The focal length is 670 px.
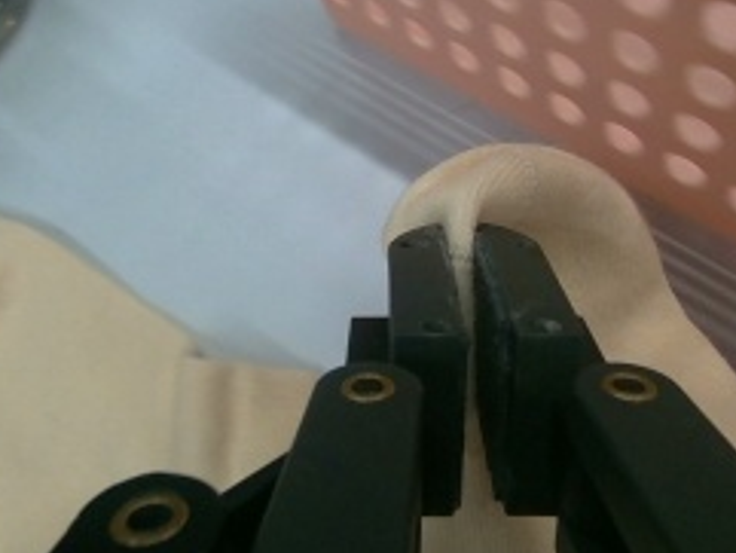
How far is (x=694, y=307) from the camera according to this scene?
0.492ft

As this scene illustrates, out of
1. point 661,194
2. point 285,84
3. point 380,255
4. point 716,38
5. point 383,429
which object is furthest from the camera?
point 285,84

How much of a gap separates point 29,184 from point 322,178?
3.90 inches

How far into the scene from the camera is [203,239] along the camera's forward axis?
0.629 ft

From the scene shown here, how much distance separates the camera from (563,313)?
0.257 ft

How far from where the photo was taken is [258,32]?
0.22 metres

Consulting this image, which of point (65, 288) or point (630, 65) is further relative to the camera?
point (65, 288)

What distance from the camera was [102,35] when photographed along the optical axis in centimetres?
23.4

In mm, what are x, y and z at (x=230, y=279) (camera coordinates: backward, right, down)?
(-185, -37, 1)

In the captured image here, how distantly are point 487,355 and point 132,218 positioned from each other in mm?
146

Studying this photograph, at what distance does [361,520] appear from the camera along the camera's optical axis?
5.4 centimetres

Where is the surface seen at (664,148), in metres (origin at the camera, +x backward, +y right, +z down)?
(-0.136, 0.063, -0.027)

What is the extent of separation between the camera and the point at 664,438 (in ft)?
0.20

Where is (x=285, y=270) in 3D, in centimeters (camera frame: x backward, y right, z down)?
(-18.1, -2.2, -0.2)

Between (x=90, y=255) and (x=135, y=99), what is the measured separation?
55 mm

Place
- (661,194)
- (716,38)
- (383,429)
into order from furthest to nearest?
1. (661,194)
2. (716,38)
3. (383,429)

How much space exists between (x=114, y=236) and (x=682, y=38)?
0.16 m

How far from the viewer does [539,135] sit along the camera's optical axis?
0.17 meters

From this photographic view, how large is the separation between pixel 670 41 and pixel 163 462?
14.7 cm

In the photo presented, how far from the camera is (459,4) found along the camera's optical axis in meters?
0.14

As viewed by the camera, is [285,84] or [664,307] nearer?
[664,307]

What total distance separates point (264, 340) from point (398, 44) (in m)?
0.09

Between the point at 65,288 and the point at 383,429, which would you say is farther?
the point at 65,288
